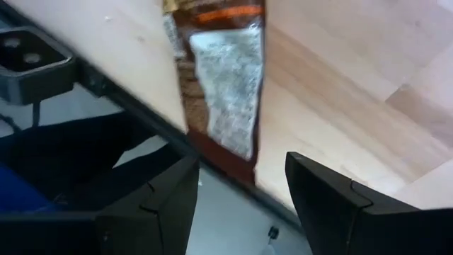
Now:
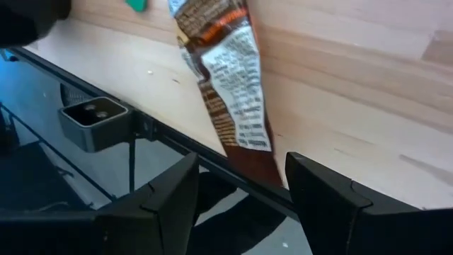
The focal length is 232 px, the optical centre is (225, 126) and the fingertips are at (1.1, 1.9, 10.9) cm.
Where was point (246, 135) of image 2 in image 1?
[223, 132]
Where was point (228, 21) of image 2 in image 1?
[239, 15]
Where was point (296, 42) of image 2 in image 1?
[292, 48]
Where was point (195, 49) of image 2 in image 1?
[183, 24]
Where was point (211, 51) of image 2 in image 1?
[205, 35]
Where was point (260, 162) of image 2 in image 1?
[233, 159]
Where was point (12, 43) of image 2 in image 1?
out of view
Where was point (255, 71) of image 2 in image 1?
[254, 78]
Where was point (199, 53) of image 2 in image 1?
[189, 31]
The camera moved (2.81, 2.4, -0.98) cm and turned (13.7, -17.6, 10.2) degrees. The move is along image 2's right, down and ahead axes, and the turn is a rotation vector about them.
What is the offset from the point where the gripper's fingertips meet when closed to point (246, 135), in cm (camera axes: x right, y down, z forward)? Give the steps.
Same point in image 1: (223, 132)
Lens distortion: small
With the camera's turn undone = (223, 132) rotated by (-13.7, 17.6, -10.2) degrees = (304, 184)
Shift in x = 304 - 246 = 58 px
Pixels from centre = 304 - 225 = 79 px
Depth = (focal length · move right - pixels from centre · move ahead) / shift = (232 · 2.81 - 79 · (-0.98)) / 58 = (651.92 - (-77.42)) / 58 = 729.34 / 58 = 12.6 cm
Right of the camera = (x - centre x) · depth / focal length = (246 - 225) · 12.6 / 232 = 1.1 cm
Down from the camera = (y - centre y) · depth / focal length = (135 - 126) · 12.6 / 232 = 0.5 cm
Offset = (right, down, depth) - fingertips = (1.1, 0.5, 12.6) - (1.1, 1.9, 10.9) = (0.0, -1.4, 1.7) cm
Between the fingers? no
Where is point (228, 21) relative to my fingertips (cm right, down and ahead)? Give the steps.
Same point in image 1: (239, 15)
Lens distortion: small
With the camera's turn undone = (239, 15) rotated by (-13.7, 17.6, -10.2) degrees = (295, 66)
Shift in x = 295 - 228 = 67 px
Pixels from centre = 295 - 225 = 70 px
Depth = (focal length · move right - pixels from centre · move ahead) / shift = (232 · 2.81 - 70 · (-0.98)) / 67 = (651.92 - (-68.6)) / 67 = 720.52 / 67 = 10.8 cm
Right of the camera = (x - centre x) · depth / focal length = (228 - 225) · 10.8 / 232 = 0.1 cm
Down from the camera = (y - centre y) · depth / focal length = (21 - 126) · 10.8 / 232 = -4.9 cm
Offset = (right, down, depth) - fingertips = (0.1, -4.9, 10.8) - (1.1, 1.9, 10.9) = (-1.0, -6.8, -0.1) cm
Between the fingers? no
